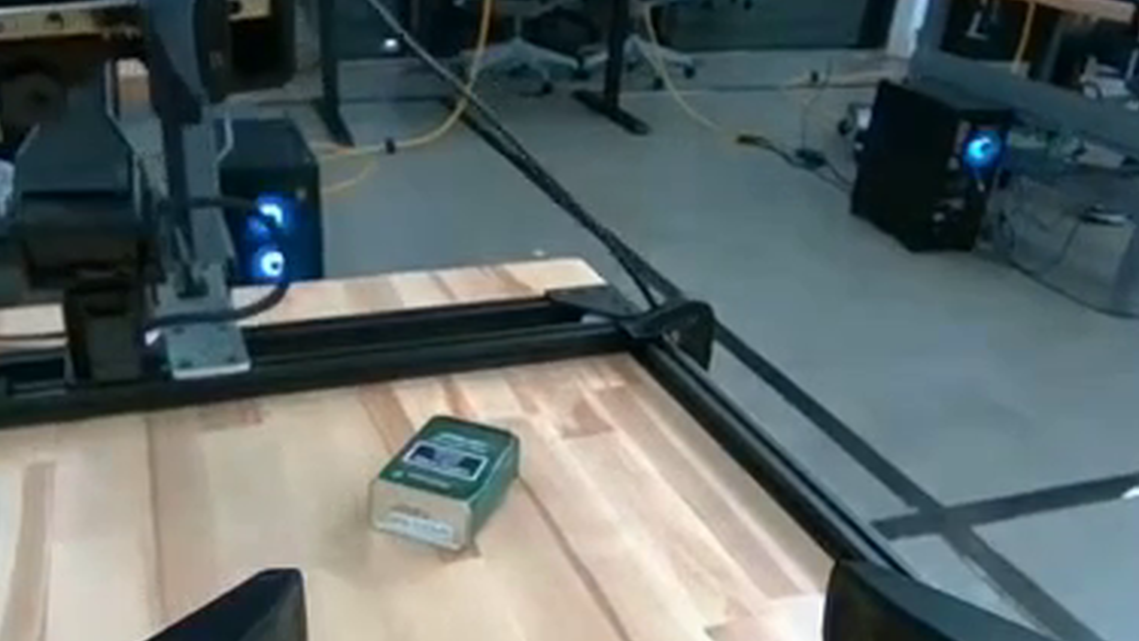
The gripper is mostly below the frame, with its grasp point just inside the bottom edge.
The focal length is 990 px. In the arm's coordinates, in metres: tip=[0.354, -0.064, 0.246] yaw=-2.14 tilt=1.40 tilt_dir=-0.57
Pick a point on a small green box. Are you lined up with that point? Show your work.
Small green box: pixel (444, 484)
Going straight down, the gripper lands: below the image
Offset right in the image ≈ -0.038 m
Offset up in the image ≈ 0.369 m
Image right, in the arm's axes = (cos(yaw), sin(yaw)) = (cos(-2.14), sin(-2.14)) = (-0.539, -0.842)
Image up, in the arm's axes = (-sin(yaw), cos(yaw)) = (0.842, -0.539)
Move = offset right * image right + offset up * image up = -0.038 * (-0.539, -0.842) + 0.369 * (0.842, -0.539) = (0.331, -0.167) m
Target = tip + move = (0.354, -0.064) + (0.331, -0.167) = (0.685, -0.231) m
Length of the move = sqrt(0.331^2 + (-0.167)^2) = 0.371 m
Lined up (within 0.02 m)? 0.371 >= 0.02, so no
